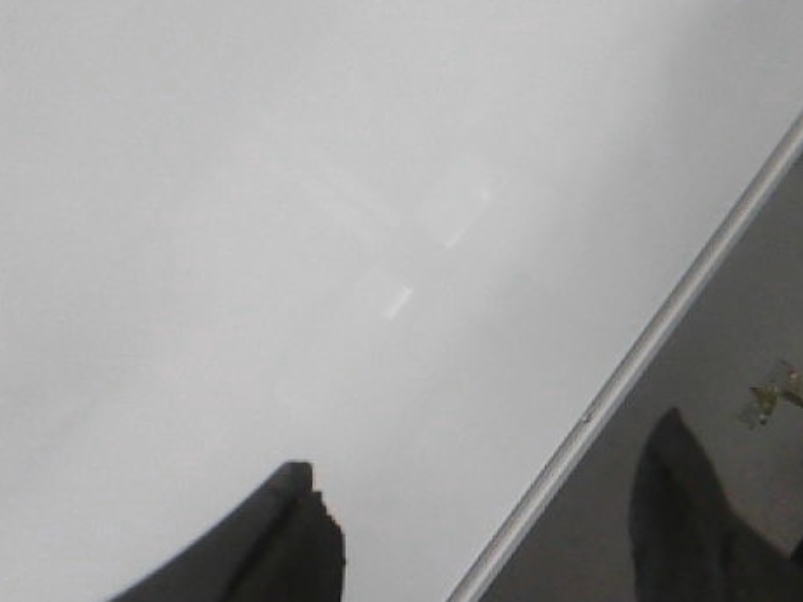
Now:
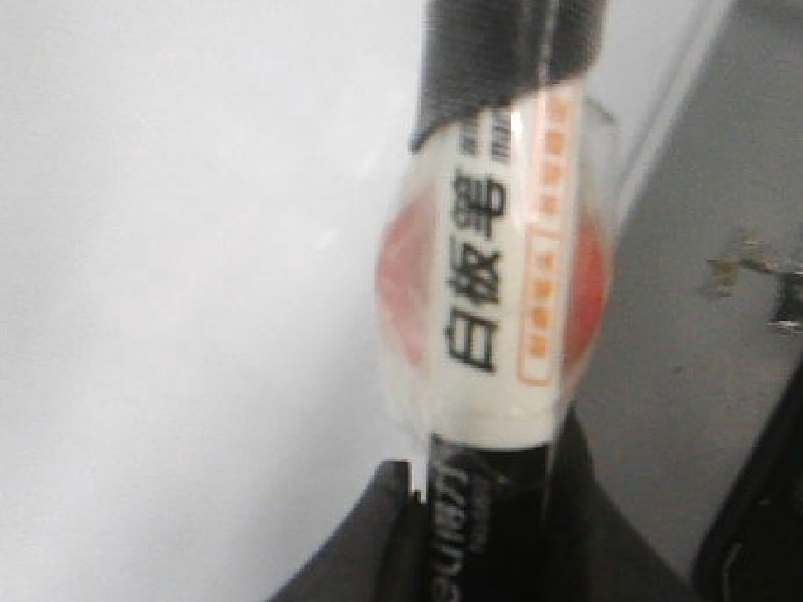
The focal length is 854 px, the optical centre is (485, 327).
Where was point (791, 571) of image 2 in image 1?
out of view
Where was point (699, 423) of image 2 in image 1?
hidden
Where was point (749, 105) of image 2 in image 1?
out of view
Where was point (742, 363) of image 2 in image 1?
[773, 491]
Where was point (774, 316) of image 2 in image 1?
out of view
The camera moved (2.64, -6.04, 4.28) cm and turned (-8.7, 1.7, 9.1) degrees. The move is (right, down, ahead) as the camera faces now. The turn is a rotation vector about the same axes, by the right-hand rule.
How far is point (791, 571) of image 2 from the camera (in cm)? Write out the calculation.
In image 1: out of view, so can't triangulate
Depth by eye ~ 85.8 cm
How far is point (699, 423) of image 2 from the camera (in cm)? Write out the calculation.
In image 1: hidden, so can't triangulate
Depth by eye ~ 102.9 cm
